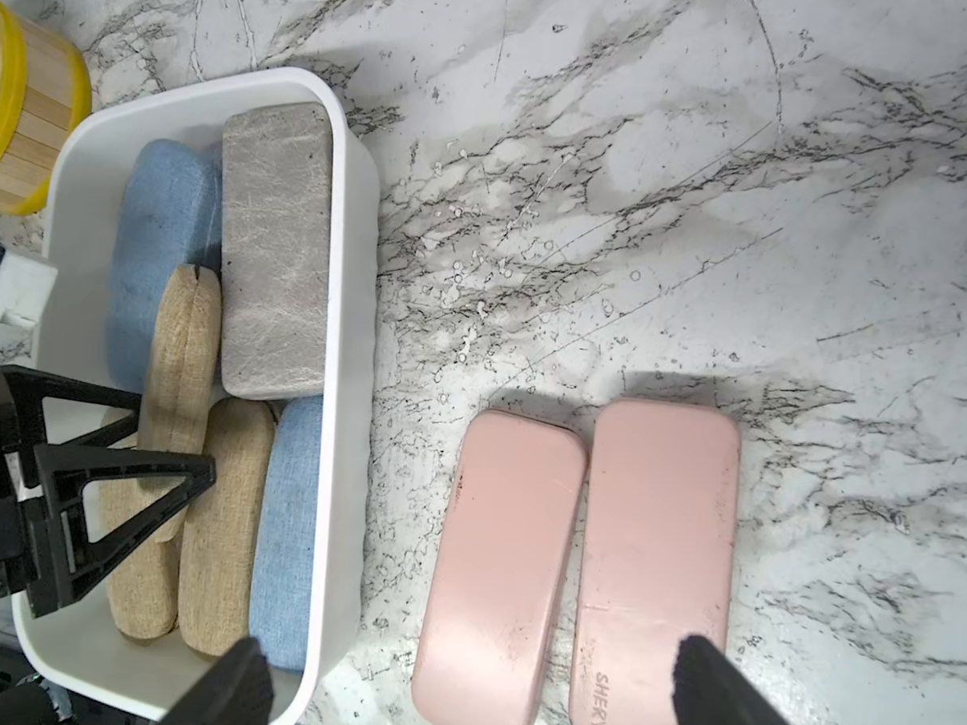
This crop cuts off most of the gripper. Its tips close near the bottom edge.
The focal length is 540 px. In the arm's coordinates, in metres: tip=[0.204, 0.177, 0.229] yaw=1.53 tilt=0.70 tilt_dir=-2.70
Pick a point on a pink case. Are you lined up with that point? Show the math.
Pink case: at (509, 519)
Spot straight below the gripper: (611, 536)
Gap right in the picture ≈ -0.053 m
Gap up in the picture ≈ 0.005 m
Picture right, in the arm's axes = (cos(yaw), sin(yaw)) = (cos(1.53), sin(1.53)) = (0.041, 0.999)
Picture up, in the arm's axes = (-sin(yaw), cos(yaw)) = (-0.999, 0.041)
Move = gap right × picture right + gap up × picture up = -0.053 × (0.041, 0.999) + 0.005 × (-0.999, 0.041) = (-0.007, -0.053) m
New position = tip + move = (0.204, 0.177) + (-0.007, -0.053) = (0.197, 0.124) m
Length of the move = √((-0.007)² + (-0.053)²) = 0.053 m
Lined up (within 0.02 m)? 0.053 ≥ 0.02, so no
